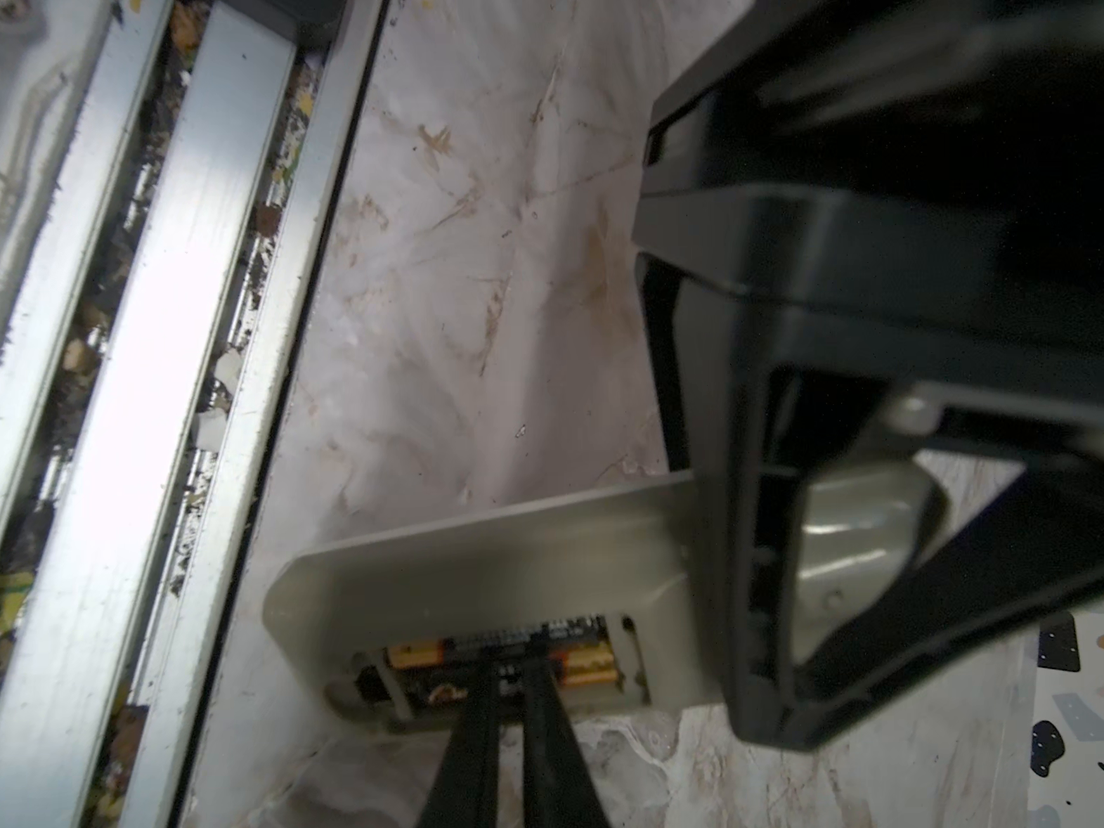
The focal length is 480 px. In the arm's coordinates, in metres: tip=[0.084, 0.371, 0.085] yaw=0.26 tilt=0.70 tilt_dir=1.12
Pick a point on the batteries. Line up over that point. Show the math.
Batteries: at (583, 669)
Spot straight below the gripper: (401, 588)
Offset right in the image ≈ 0.012 m
Offset up in the image ≈ 0.004 m
Image right, in the arm's axes = (cos(yaw), sin(yaw)) = (cos(0.26), sin(0.26)) = (0.966, 0.257)
Image up, in the arm's axes = (-sin(yaw), cos(yaw)) = (-0.257, 0.966)
Move = offset right × image right + offset up × image up = 0.012 × (0.966, 0.257) + 0.004 × (-0.257, 0.966) = (0.011, 0.007) m
New position = tip + move = (0.084, 0.371) + (0.011, 0.007) = (0.095, 0.378) m
Length of the move = √(0.011² + 0.007²) = 0.013 m
Lined up before moving (within 0.02 m)? 0.013 < 0.02, so yes
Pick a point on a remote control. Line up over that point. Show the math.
Remote control: at (488, 564)
Spot straight below the gripper: (401, 588)
Offset right in the image ≈ -0.006 m (as if seen from straight overhead; perspective puts the point's pixel right of the landing spot)
Offset up in the image ≈ 0.024 m
Image right, in the arm's axes = (cos(yaw), sin(yaw)) = (cos(0.26), sin(0.26)) = (0.966, 0.257)
Image up, in the arm's axes = (-sin(yaw), cos(yaw)) = (-0.257, 0.966)
Move = offset right × image right + offset up × image up = -0.006 × (0.966, 0.257) + 0.024 × (-0.257, 0.966) = (-0.012, 0.022) m
New position = tip + move = (0.084, 0.371) + (-0.012, 0.022) = (0.072, 0.393) m
Length of the move = √((-0.012)² + 0.022²) = 0.025 m
Lined up before moving (within 0.02 m)? 0.025 ≥ 0.02, so no
